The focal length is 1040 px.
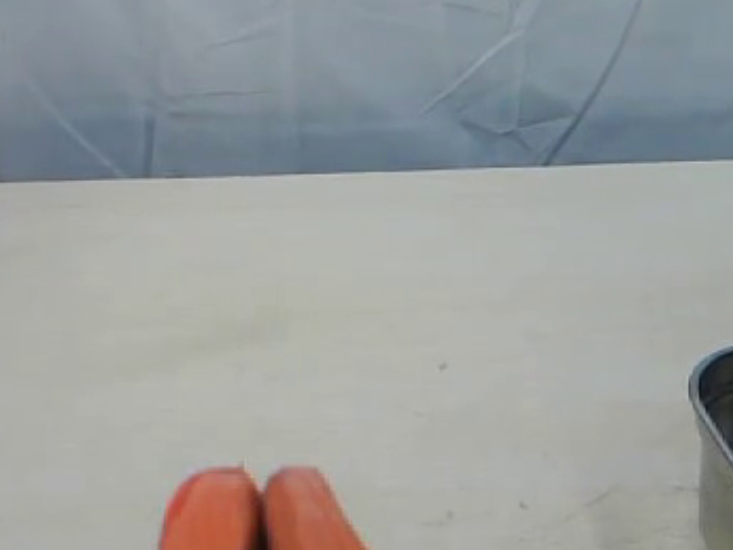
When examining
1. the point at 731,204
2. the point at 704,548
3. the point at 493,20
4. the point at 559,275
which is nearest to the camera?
the point at 704,548

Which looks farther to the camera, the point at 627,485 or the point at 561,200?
the point at 561,200

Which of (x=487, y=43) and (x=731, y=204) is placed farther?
(x=487, y=43)

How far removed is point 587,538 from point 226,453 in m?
0.147

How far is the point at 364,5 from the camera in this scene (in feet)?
2.344

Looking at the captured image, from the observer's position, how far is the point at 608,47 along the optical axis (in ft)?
2.419

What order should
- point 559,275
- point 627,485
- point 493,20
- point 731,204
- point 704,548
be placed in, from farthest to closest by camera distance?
point 493,20 → point 731,204 → point 559,275 → point 627,485 → point 704,548

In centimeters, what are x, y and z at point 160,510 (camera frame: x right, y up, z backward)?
(-8.2, -9.4, -40.9)

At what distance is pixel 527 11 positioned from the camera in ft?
2.371

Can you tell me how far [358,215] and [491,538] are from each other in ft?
0.937

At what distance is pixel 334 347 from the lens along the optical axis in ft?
1.686

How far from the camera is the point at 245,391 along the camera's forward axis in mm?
479

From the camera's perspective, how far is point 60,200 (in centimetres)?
66.7

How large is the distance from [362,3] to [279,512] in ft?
2.117

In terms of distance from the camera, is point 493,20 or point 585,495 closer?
point 585,495

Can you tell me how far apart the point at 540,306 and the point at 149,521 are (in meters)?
0.240

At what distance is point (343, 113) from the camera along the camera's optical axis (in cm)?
75.2

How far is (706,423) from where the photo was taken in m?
0.355

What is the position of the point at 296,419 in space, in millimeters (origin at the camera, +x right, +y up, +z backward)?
(-31, -64, -462)

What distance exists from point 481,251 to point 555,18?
8.29 inches

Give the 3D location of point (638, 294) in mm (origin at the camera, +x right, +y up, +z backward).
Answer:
(139, -10, -561)

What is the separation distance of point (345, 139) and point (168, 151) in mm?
131

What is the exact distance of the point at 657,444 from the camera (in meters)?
0.452
